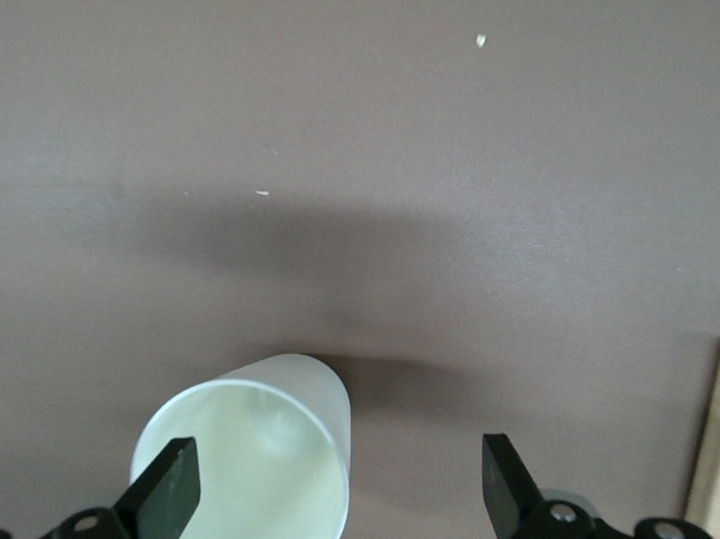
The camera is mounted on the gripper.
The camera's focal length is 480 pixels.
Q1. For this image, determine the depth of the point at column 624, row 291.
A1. I'd say 223 millimeters.

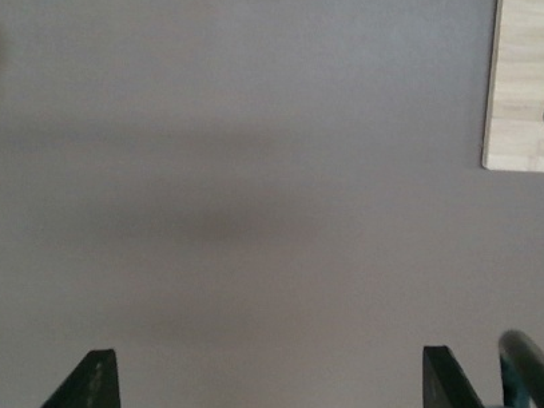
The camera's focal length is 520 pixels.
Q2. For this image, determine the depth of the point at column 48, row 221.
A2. I'd say 600 millimeters.

